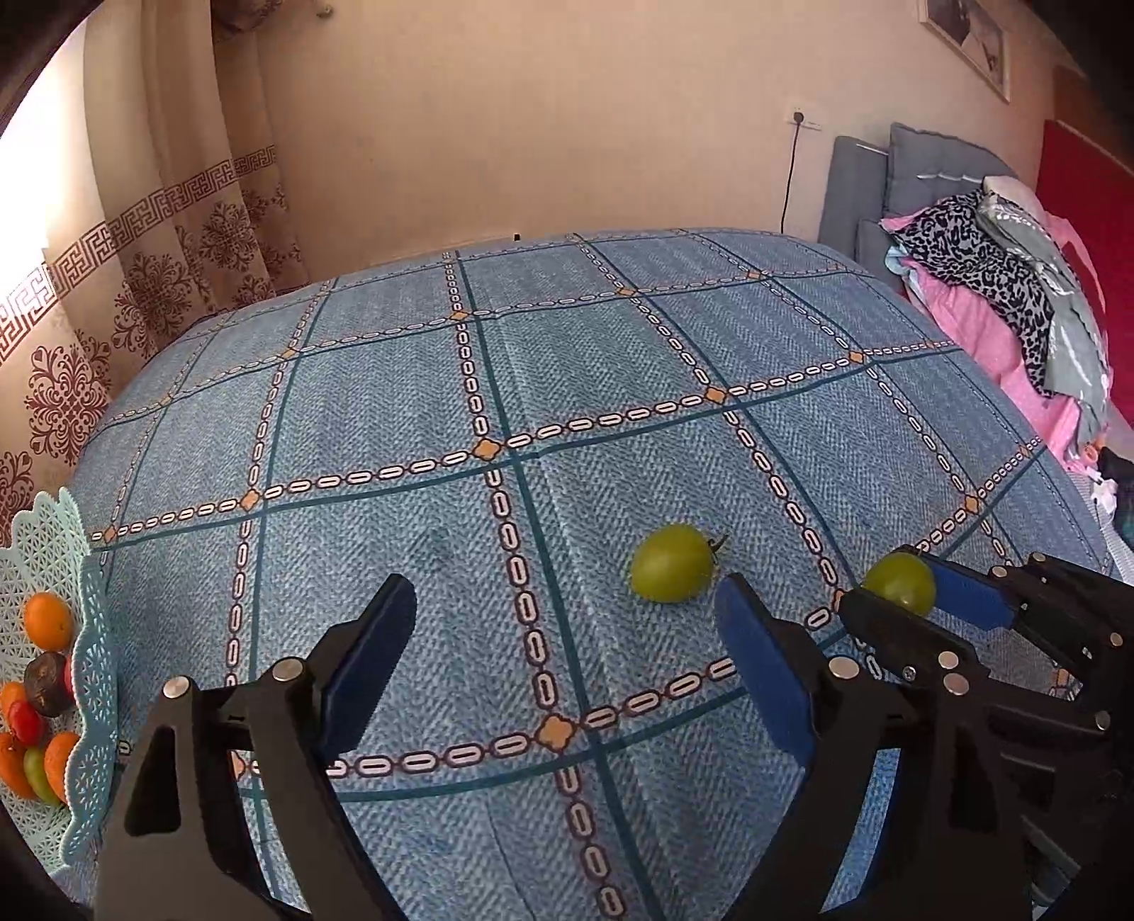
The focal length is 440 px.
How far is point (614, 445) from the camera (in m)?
0.209
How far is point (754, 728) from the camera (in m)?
0.122
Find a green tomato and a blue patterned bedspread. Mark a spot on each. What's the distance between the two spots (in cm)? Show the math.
Green tomato: pixel (671, 567), depth ~ 14.4 cm
Blue patterned bedspread: pixel (478, 424), depth ~ 21.7 cm
Gap in the image plane ~ 9.7 cm
Depth gap = 21.7 - 14.4 = 7.3 cm
Distance = sqrt(gap in the image plane**2 + depth gap**2) = sqrt(9.7**2 + 7.3**2) = 12.1 cm
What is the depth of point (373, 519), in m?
0.179
